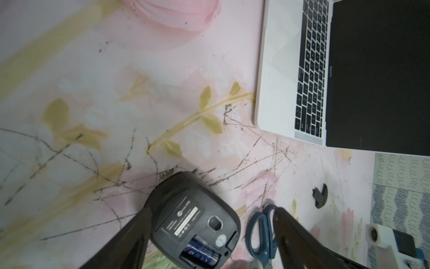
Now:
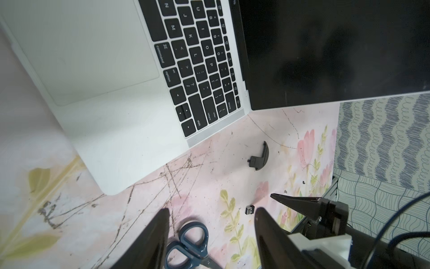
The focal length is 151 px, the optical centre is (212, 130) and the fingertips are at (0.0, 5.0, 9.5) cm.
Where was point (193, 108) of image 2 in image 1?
[302, 114]
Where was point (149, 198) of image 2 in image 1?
[262, 155]
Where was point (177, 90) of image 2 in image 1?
[299, 96]
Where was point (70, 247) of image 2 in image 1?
[221, 145]
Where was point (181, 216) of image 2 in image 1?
[269, 193]
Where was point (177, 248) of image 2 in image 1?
[258, 224]
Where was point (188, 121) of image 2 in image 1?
[298, 119]
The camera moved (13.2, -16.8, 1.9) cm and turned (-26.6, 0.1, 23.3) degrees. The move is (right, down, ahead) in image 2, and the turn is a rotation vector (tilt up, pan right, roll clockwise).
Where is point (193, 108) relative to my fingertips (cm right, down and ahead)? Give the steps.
In image 1: (302, 114)
Lens distortion: small
With the camera's turn undone = (302, 114) rotated by (26.6, -0.1, -23.3) degrees = (291, -12)
Shift in y = -12 - 108 = -120 px
Pixels from centre = -12 - 130 = -142 px
Depth = (focal length * move down - pixels from centre * move ahead) / shift = (151 * (-16.8) - (-142) * 1.9) / (-120) = (-2536.8 - (-269.8)) / (-120) = -2267 / (-120) = 18.9 cm
Right of the camera = (x - centre x) * depth / focal length = (193 - 212) * 18.9 / 151 = -2.4 cm
Down from the camera = (y - centre y) * depth / focal length = (108 - 130) * 18.9 / 151 = -2.8 cm
Offset = (right, down, depth) - fingertips = (-2.4, -2.8, 18.9) - (0.0, 5.0, 9.5) = (-2.4, -7.8, 9.4) cm
Between the fingers? no
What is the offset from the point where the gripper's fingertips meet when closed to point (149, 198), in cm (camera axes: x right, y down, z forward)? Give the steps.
In image 1: (262, 155)
Lens distortion: small
With the camera's turn undone = (262, 155) rotated by (26.6, -0.1, -23.3) degrees = (256, 61)
Shift in y = 61 - 198 = -137 px
Pixels from centre = 61 - 130 = -69 px
Depth = (focal length * move down - pixels from centre * move ahead) / shift = (151 * (-16.8) - (-69) * 1.9) / (-137) = (-2536.8 - (-131.1)) / (-137) = -2405.7 / (-137) = 17.6 cm
Right of the camera: about -7.4 cm
Down from the camera: about 7.4 cm
Offset = (right, down, depth) - fingertips = (-7.4, 7.4, 17.6) - (0.0, 5.0, 9.5) = (-7.4, 2.4, 8.1) cm
Between the fingers? no
